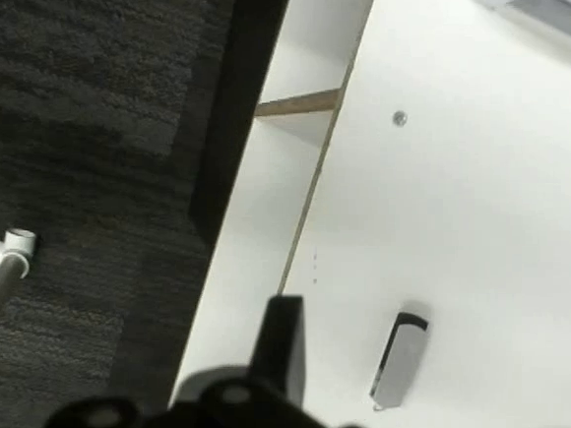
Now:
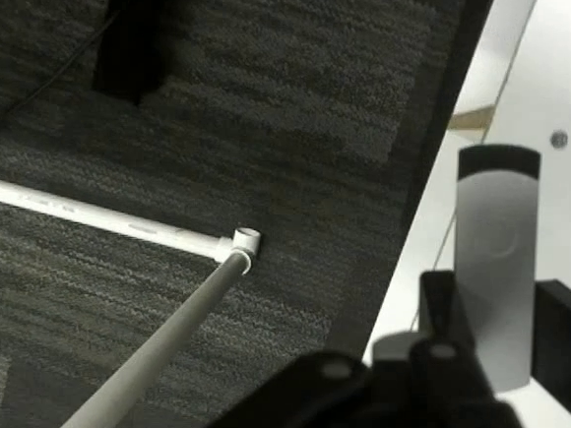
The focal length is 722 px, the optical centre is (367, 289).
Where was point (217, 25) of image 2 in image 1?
out of view
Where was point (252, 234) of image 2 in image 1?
[26, 235]
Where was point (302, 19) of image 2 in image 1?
[66, 5]
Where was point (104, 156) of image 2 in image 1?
out of view
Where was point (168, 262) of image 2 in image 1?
out of view
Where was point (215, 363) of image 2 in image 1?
out of view
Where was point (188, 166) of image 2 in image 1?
out of view
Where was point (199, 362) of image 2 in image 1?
out of view
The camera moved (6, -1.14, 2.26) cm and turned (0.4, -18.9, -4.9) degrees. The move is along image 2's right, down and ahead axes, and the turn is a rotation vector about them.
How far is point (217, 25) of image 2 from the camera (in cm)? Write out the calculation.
Match in image 1: out of view, so can't triangulate
Depth by eye ~ 108.7 cm
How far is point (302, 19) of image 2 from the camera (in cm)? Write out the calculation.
Match in image 1: (66, 5)
Lens distortion: small
Without the rotation = (66, 5) rotated by (-0.4, 18.9, 4.9) degrees = (343, 17)
Shift in x = 343 - 302 = 41 px
Pixels from centre = 343 - 367 = -24 px
Depth = (focal length * move right - pixels from centre * move ahead) / shift = (722 * 6 - (-24) * 2.26) / 41 = (4332 - (-54.24)) / 41 = 4386.24 / 41 = 107.0 cm
